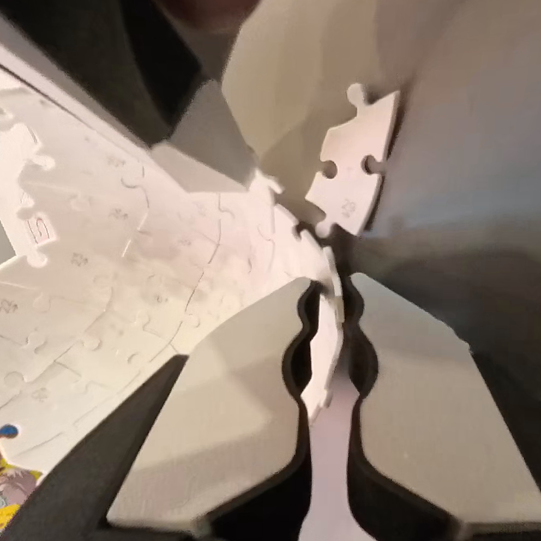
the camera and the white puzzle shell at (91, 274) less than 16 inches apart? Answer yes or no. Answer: Yes.
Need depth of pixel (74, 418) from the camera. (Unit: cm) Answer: I'd say 17 centimeters.
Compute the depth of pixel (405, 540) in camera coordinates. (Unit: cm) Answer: It's about 6 centimeters away.
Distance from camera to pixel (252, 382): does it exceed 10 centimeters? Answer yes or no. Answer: No.
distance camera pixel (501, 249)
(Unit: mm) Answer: It's 106 millimeters away.
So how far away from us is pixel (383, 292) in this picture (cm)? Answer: Its depth is about 11 centimeters.
